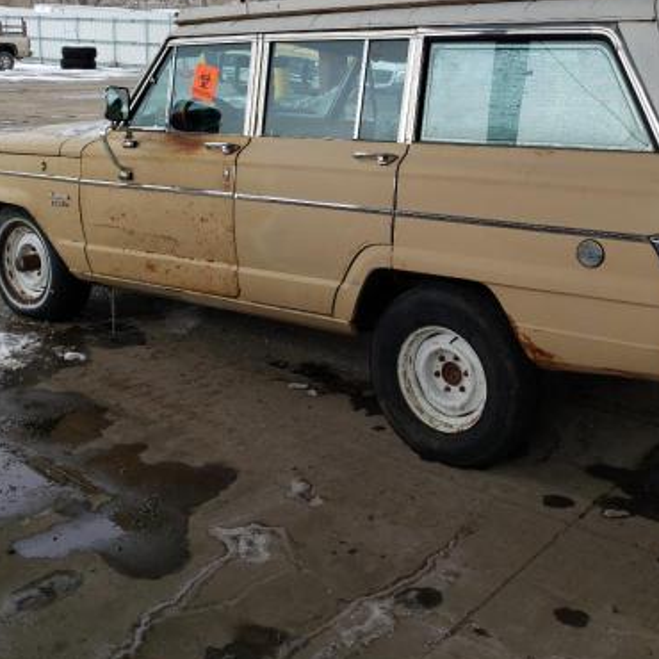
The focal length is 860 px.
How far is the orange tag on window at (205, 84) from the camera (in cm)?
461.7
